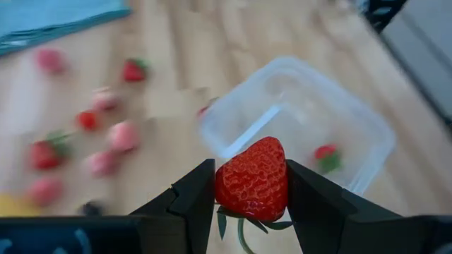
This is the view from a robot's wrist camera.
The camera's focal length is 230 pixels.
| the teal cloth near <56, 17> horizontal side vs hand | left |
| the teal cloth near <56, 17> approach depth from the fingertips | 31 centimetres |
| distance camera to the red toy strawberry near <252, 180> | 9 centimetres |
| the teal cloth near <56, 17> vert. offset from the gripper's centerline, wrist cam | up 10 centimetres |
